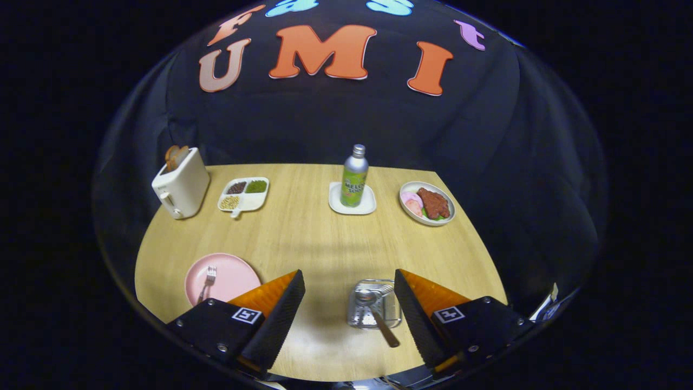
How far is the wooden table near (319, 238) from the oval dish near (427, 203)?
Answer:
13.4 in
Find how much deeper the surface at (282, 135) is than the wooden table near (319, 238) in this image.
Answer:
7.7 in
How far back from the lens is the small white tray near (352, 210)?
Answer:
19.3 in
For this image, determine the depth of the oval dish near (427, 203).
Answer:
20.1 in
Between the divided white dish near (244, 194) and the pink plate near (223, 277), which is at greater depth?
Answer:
the divided white dish
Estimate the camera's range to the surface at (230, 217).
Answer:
16.3 in
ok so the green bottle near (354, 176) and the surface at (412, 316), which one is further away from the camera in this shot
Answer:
the green bottle near (354, 176)
